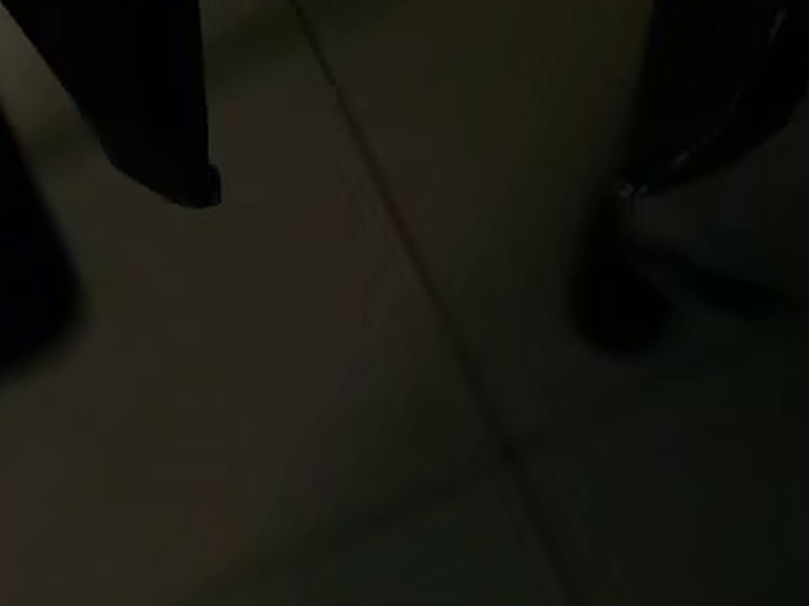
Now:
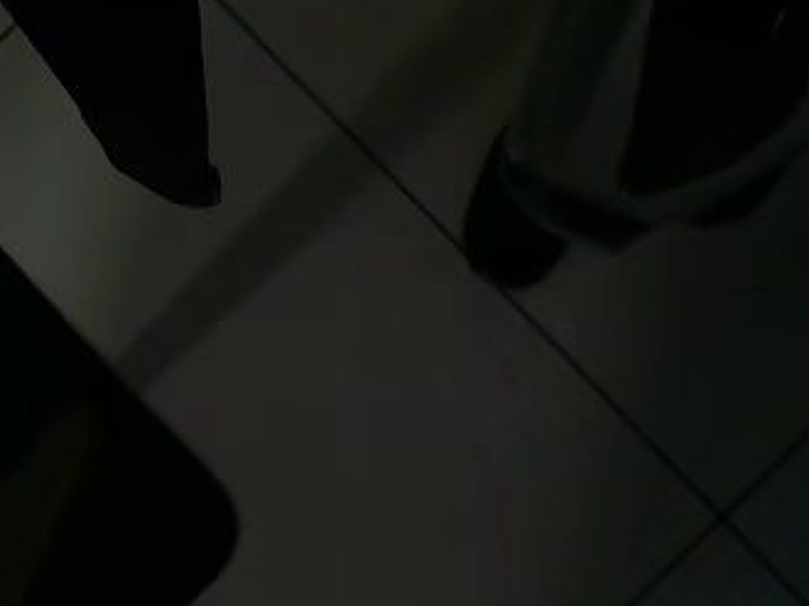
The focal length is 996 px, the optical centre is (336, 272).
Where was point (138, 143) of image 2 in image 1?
on the gripper
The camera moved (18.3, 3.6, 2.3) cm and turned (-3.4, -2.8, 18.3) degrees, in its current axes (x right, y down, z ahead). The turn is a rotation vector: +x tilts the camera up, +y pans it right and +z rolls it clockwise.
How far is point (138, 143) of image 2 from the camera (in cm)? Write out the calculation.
Match in image 1: it moves with the camera, so can't triangulate
Depth by eye ≈ 9.8 cm
